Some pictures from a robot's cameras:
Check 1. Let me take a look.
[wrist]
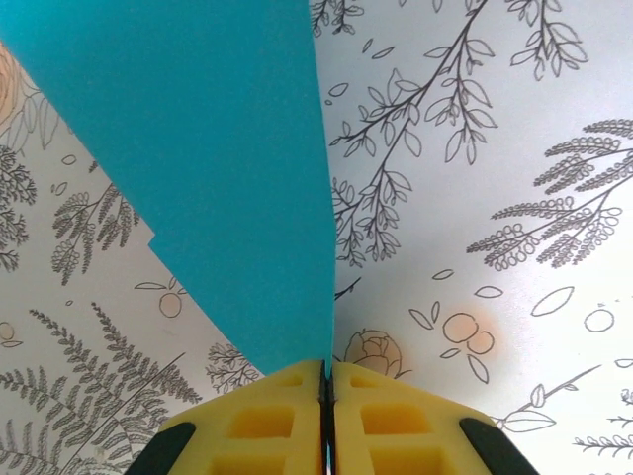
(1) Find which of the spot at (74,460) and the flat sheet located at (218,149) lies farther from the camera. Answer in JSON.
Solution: {"estimate": "spot at (74,460)"}
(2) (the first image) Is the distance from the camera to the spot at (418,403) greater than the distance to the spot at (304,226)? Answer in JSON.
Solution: {"estimate": false}
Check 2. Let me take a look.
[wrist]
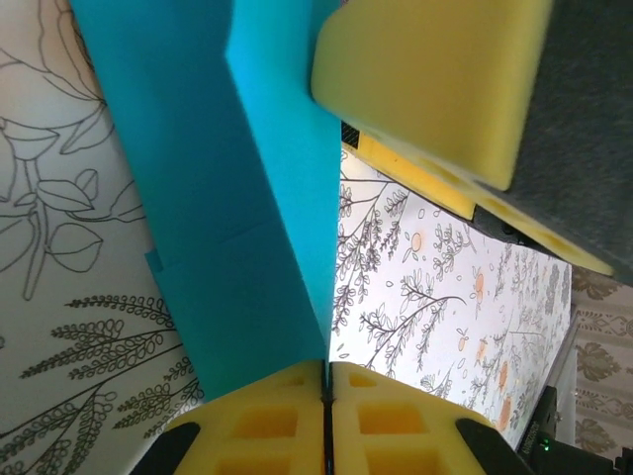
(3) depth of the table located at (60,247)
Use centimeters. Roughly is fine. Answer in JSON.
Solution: {"estimate_cm": 7}
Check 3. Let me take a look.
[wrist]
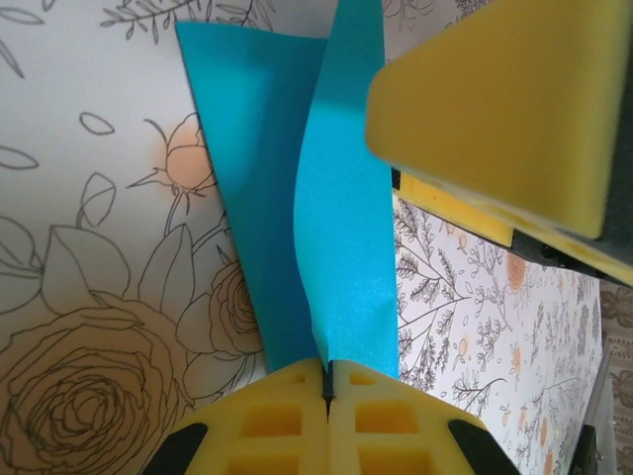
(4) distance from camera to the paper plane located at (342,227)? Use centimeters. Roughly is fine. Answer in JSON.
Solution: {"estimate_cm": 11}
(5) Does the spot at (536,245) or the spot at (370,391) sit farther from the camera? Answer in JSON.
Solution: {"estimate": "spot at (536,245)"}
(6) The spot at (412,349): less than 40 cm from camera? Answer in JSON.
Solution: {"estimate": true}
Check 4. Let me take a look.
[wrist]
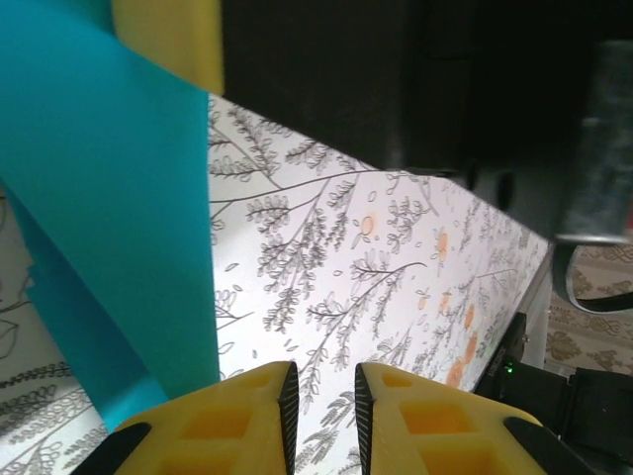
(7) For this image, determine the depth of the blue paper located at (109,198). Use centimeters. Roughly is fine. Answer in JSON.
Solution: {"estimate_cm": 9}
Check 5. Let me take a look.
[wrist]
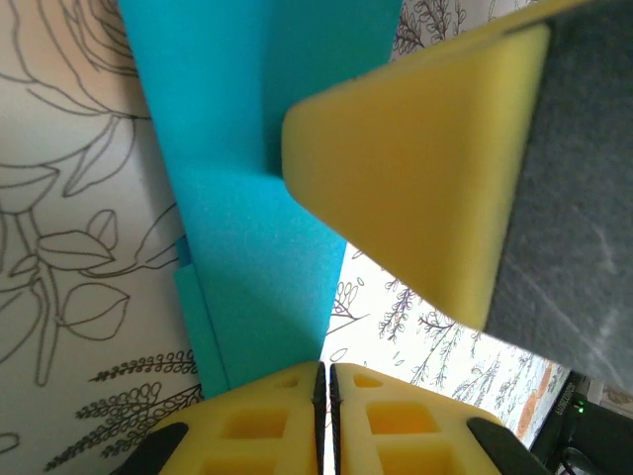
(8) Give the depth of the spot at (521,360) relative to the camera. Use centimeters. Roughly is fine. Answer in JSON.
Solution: {"estimate_cm": 24}
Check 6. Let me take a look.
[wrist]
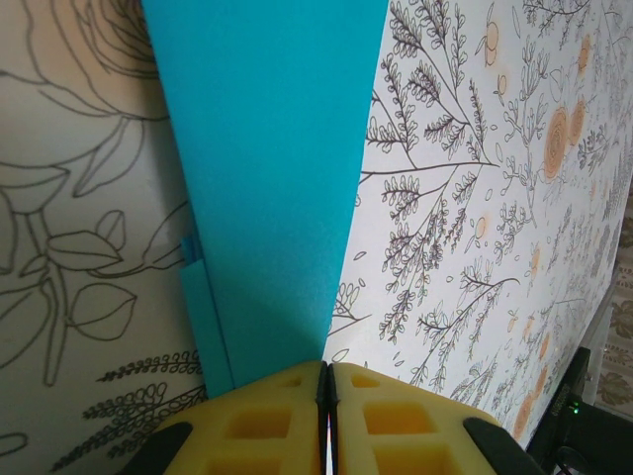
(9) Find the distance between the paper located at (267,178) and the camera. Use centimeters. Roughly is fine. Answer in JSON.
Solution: {"estimate_cm": 7}
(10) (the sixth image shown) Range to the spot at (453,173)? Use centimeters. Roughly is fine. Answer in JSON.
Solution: {"estimate_cm": 13}
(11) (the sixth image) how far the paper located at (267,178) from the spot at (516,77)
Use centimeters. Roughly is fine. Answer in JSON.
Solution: {"estimate_cm": 13}
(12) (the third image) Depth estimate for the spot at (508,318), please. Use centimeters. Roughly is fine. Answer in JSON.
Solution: {"estimate_cm": 25}
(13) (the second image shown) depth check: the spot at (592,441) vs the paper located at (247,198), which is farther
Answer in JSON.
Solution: {"estimate": "spot at (592,441)"}
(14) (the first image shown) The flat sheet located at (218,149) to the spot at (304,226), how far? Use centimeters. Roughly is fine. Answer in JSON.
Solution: {"estimate_cm": 3}
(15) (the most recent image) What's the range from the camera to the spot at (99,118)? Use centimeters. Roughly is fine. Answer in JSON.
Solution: {"estimate_cm": 5}
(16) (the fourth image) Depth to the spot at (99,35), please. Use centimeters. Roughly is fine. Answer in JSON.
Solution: {"estimate_cm": 8}
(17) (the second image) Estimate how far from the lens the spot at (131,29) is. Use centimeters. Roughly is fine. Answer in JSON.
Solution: {"estimate_cm": 7}
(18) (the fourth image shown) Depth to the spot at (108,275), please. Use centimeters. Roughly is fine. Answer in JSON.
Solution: {"estimate_cm": 9}
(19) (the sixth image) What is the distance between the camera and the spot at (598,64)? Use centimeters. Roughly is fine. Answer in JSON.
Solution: {"estimate_cm": 24}
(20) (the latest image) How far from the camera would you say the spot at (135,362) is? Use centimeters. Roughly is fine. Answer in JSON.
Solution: {"estimate_cm": 6}
